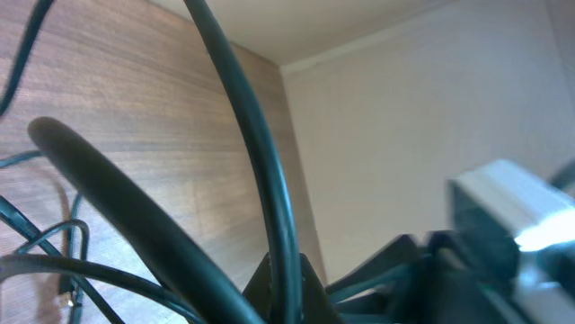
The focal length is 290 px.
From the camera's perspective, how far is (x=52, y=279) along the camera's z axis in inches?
10.57

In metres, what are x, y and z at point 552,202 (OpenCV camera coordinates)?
(0.091, 0.014, 0.099)

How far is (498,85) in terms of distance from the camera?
68.4cm

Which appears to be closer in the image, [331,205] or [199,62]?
[199,62]

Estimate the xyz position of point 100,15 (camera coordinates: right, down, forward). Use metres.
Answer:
(-0.241, -0.188, 0.369)

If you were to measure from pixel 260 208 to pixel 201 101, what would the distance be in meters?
0.249

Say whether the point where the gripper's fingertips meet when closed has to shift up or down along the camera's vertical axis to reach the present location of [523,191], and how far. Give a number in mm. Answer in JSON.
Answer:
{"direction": "up", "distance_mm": 23}

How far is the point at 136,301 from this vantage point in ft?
1.104

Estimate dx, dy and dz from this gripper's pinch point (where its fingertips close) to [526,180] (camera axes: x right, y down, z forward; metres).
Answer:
(0.091, -0.027, 0.014)

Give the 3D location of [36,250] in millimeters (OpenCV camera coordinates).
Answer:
(-227, 79, 260)

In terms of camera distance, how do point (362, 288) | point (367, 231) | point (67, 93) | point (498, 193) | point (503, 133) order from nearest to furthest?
point (498, 193) → point (362, 288) → point (67, 93) → point (503, 133) → point (367, 231)

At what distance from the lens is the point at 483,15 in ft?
2.242

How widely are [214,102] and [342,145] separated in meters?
0.417

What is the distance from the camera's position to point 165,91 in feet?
1.457

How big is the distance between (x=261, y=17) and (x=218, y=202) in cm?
37.4

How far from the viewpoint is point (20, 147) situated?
0.268 meters

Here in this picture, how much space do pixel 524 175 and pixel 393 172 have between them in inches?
27.78

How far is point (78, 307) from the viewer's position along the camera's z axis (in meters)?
0.283

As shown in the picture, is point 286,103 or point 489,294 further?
point 286,103

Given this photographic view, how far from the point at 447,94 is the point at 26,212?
819mm

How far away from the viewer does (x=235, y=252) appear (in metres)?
0.518

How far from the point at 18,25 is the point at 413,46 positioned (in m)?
0.767

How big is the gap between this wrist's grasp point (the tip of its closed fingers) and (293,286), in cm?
3.5

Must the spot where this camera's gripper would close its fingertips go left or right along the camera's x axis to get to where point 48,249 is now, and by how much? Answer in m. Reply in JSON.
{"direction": "left", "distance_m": 0.223}

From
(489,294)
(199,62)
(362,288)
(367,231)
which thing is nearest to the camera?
(489,294)

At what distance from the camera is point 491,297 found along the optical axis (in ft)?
0.431

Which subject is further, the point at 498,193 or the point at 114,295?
the point at 114,295
